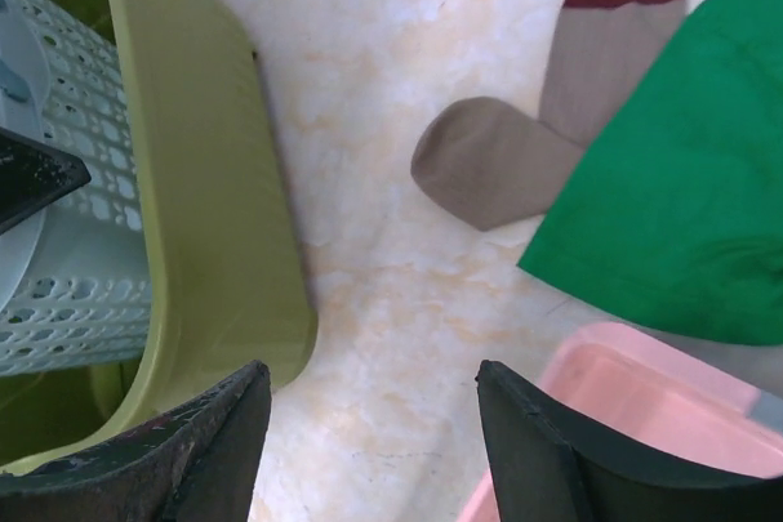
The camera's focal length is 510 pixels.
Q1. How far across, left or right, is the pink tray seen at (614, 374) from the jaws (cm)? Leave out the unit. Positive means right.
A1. 12.1

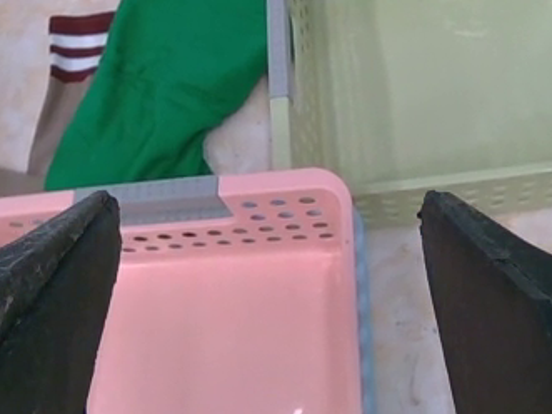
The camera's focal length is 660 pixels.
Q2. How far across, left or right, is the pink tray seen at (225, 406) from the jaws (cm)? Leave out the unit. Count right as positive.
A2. -3.1

